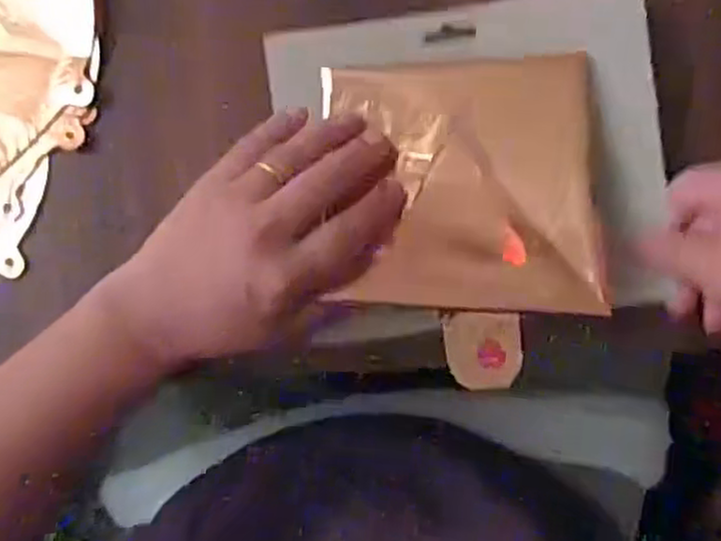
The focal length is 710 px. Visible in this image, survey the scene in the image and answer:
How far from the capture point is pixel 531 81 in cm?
36.8

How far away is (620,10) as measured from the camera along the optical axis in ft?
1.180

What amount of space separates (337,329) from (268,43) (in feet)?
0.504

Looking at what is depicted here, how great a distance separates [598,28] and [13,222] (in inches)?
12.41

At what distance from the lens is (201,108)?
375mm

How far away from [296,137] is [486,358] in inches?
5.86

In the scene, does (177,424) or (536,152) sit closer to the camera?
(177,424)

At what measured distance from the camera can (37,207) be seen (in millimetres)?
376

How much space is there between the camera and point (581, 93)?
36.4 cm

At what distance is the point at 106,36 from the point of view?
37.3 cm

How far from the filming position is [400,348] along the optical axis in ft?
1.191

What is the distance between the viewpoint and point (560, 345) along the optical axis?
0.366 m

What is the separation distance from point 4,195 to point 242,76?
137 mm

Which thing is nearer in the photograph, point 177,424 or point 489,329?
point 177,424

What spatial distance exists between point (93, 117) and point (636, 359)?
1.005ft

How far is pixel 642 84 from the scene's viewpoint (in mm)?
357

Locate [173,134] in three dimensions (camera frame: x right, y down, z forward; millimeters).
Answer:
(-96, -70, 373)

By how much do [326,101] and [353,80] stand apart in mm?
18

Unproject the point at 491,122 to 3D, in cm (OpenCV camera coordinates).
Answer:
(6.7, -7.5, 36.4)

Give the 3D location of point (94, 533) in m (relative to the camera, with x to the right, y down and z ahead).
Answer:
(-0.114, 0.113, 0.299)

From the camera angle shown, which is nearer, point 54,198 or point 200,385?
point 200,385
